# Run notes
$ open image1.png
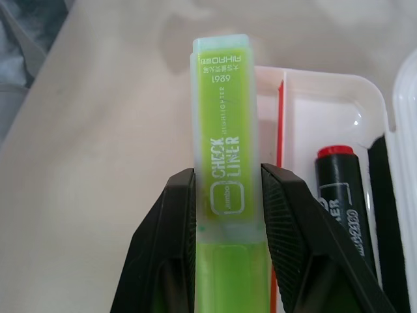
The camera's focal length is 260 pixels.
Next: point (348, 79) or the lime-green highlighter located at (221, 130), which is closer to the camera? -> lime-green highlighter located at (221, 130)
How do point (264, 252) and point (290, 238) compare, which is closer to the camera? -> point (290, 238)
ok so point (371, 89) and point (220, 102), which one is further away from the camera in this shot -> point (371, 89)
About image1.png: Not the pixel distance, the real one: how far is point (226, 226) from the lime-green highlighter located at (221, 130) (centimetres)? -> 3.4
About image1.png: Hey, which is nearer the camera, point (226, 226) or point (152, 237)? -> point (152, 237)
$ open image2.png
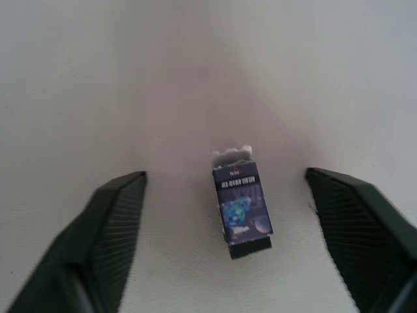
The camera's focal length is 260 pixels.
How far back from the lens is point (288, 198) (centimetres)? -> 10.0
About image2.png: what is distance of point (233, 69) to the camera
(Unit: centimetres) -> 11.0
